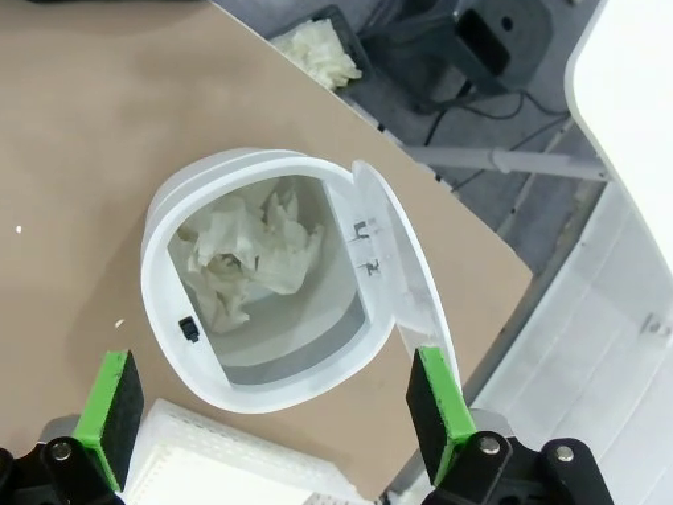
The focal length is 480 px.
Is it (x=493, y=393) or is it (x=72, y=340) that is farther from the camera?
(x=493, y=393)

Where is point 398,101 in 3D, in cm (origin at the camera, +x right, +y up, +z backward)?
(18.1, 43.4, -133.1)

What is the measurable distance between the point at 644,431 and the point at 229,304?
1316 mm

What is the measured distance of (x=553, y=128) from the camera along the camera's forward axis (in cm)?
158.1

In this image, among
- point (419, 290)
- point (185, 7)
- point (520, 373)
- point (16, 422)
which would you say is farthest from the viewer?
point (520, 373)

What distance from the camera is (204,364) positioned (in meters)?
0.242

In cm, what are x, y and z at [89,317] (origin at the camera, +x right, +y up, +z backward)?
(-19.0, -5.1, -33.5)

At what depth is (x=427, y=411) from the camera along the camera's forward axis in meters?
0.122

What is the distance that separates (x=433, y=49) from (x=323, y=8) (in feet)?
1.109

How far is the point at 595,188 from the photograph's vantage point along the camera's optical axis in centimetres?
171.1

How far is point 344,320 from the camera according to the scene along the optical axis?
12.20 inches

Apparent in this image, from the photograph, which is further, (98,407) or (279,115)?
(279,115)

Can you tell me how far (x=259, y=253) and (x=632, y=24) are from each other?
547 mm

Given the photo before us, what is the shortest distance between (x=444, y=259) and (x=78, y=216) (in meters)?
0.317

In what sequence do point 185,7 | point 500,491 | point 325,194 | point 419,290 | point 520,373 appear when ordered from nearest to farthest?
1. point 500,491
2. point 419,290
3. point 325,194
4. point 185,7
5. point 520,373

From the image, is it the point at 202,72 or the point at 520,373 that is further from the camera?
the point at 520,373

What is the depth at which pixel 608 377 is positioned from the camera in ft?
4.230

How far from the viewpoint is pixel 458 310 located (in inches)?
18.22

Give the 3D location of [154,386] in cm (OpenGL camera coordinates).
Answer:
(-15.0, -11.1, -36.7)

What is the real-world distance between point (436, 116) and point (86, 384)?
1.272 meters

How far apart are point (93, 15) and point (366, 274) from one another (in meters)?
0.262

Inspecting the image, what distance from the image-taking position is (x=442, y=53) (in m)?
1.009

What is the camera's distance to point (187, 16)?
307 mm
